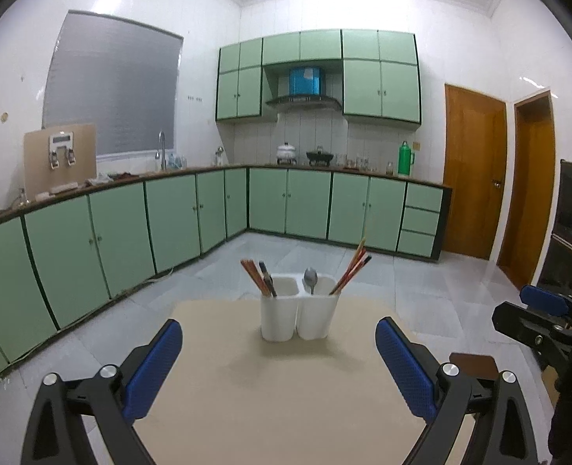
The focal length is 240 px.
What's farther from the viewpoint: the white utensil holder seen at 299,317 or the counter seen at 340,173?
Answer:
the counter
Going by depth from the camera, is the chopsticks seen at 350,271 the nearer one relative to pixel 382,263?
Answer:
yes
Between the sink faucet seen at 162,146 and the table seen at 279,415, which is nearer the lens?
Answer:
the table
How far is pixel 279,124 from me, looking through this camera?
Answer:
9.3 ft
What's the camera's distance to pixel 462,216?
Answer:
7.5 ft
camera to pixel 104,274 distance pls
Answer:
3.8 ft
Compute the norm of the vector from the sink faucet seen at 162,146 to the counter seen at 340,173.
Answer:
5.6 ft
